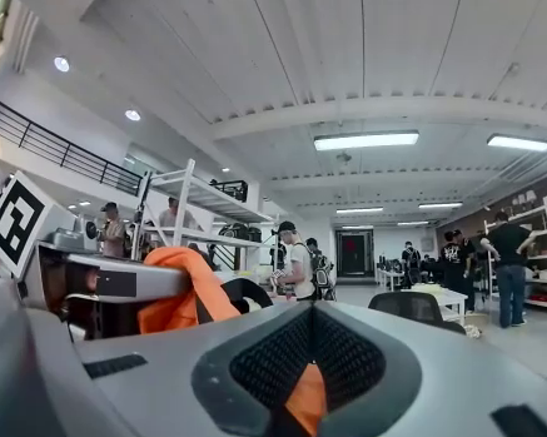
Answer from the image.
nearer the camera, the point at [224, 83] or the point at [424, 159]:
the point at [224, 83]
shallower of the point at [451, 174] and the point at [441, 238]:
the point at [451, 174]
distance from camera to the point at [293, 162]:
3.39m
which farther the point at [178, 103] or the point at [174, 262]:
the point at [178, 103]
